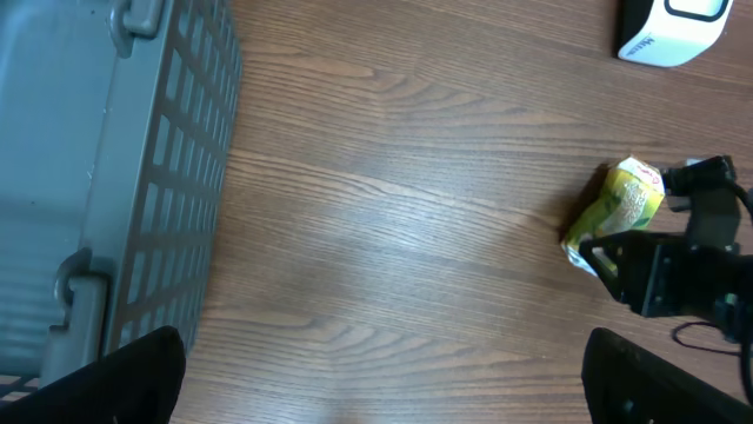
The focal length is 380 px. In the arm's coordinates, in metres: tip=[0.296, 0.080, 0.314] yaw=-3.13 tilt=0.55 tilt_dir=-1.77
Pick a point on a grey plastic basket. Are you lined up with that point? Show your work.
Grey plastic basket: pixel (119, 98)
Spot straight below the gripper: (339, 267)
Error right in the picture ≈ -0.108 m
Error up in the picture ≈ 0.090 m
Picture right, in the arm's axes = (cos(yaw), sin(yaw)) = (cos(-3.13), sin(-3.13)) = (-1.000, -0.012)
Picture up, in the arm's axes = (-sin(yaw), cos(yaw)) = (0.012, -1.000)
Move = error right * picture right + error up * picture up = -0.108 * (-1.000, -0.012) + 0.090 * (0.012, -1.000) = (0.109, -0.089) m
Target = tip + move = (0.296, 0.080) + (0.109, -0.089) = (0.405, -0.009) m
Distance to move = sqrt(0.109^2 + (-0.089)^2) = 0.141 m
Lined up (within 0.02 m)? 0.141 >= 0.02, so no
